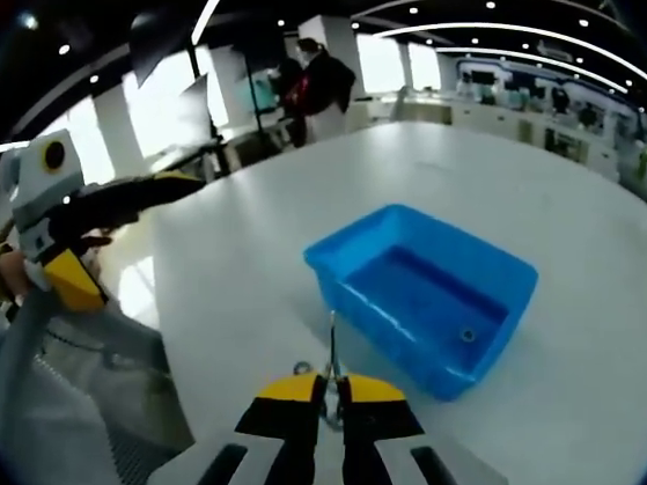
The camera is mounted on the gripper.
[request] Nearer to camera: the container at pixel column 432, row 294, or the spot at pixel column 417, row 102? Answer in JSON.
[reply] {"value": "container at pixel column 432, row 294"}
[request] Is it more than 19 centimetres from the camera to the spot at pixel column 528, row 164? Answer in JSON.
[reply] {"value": true}
